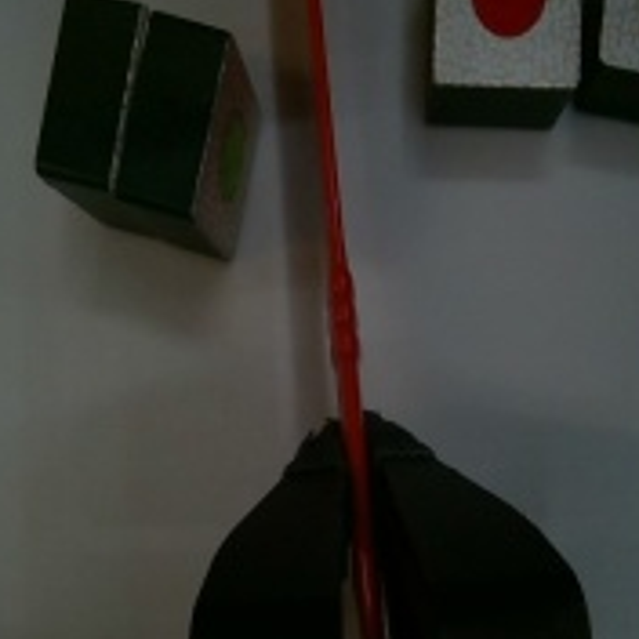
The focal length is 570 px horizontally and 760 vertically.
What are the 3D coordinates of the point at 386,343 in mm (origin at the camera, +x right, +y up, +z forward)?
(20, -5, 166)

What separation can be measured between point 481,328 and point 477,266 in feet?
0.04

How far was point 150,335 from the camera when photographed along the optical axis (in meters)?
0.17

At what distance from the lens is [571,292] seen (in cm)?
16.0

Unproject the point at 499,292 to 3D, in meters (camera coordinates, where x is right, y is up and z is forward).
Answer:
(0.052, 0.006, 0.163)

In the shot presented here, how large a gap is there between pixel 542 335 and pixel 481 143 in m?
0.05

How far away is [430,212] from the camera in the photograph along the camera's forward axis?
0.17 m

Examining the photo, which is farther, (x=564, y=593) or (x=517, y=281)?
(x=517, y=281)

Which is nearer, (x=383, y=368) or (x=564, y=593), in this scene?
(x=564, y=593)

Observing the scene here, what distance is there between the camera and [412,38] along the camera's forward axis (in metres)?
0.17

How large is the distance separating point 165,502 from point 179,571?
0.02m

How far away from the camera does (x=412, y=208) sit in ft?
0.56

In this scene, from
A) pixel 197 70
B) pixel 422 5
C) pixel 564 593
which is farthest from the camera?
pixel 422 5

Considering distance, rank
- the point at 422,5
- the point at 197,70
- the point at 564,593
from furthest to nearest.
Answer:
the point at 422,5 > the point at 197,70 > the point at 564,593

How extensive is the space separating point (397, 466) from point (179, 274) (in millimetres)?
94

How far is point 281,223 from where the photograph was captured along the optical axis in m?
0.17

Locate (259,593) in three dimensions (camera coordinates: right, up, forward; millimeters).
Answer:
(-8, -27, 74)

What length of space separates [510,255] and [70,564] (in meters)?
0.15

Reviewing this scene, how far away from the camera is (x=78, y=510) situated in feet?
0.56

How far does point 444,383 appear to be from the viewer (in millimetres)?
162

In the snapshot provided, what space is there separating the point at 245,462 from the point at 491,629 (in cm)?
10.6

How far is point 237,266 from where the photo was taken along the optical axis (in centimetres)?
17.2

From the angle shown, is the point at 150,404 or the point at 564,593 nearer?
the point at 564,593
